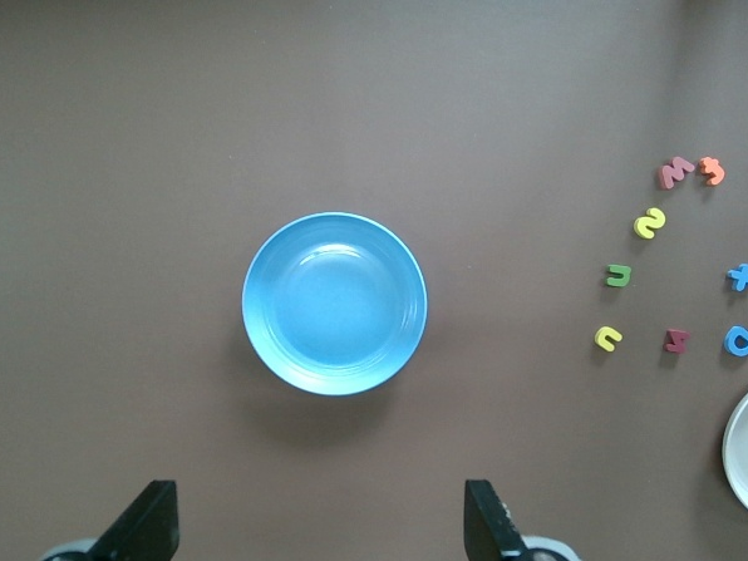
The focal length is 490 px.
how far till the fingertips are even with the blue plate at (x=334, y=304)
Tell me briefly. Approx. 37.9 cm.
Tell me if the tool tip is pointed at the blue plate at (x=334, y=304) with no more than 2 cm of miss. No.
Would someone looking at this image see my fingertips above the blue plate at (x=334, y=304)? No.
